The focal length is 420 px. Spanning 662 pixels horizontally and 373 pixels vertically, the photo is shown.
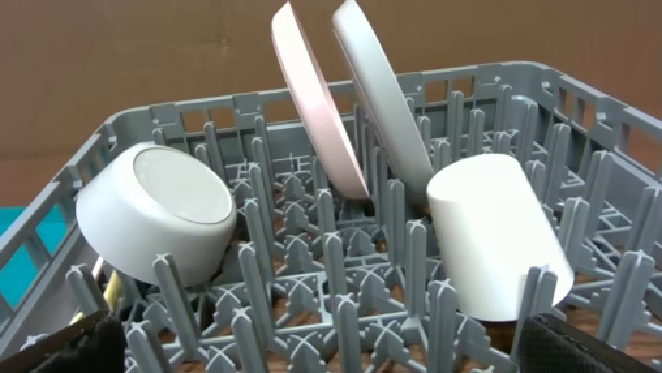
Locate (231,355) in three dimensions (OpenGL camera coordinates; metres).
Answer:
(-0.066, -0.111, -0.277)

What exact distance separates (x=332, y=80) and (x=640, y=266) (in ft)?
1.457

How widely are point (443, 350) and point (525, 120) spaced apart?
28.7cm

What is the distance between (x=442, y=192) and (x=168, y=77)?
18.47 inches

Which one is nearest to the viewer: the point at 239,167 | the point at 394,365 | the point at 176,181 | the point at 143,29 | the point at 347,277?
the point at 394,365

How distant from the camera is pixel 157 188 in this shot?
29.1 centimetres

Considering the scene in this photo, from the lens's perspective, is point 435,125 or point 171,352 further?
point 435,125

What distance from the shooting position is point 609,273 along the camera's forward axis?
31.2cm

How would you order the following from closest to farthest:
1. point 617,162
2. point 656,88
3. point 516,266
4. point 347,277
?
point 516,266 < point 347,277 < point 617,162 < point 656,88

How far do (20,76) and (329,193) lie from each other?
52.1 cm

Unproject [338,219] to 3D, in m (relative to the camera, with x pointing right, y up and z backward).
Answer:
(0.006, -0.031, -0.394)

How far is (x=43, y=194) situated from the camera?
31.6 centimetres

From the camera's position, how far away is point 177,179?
31.6cm

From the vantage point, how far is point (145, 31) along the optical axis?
0.554 m

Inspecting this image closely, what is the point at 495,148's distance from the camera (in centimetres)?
47.7

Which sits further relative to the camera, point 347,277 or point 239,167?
point 239,167

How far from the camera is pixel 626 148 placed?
0.368 metres

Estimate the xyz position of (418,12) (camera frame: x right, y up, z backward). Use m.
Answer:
(0.113, 0.225, -0.544)

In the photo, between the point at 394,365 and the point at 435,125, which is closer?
the point at 394,365

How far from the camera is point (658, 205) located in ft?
0.878

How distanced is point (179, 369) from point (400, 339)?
15.1 cm

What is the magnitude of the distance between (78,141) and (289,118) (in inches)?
14.33

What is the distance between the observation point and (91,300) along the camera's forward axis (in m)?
0.256
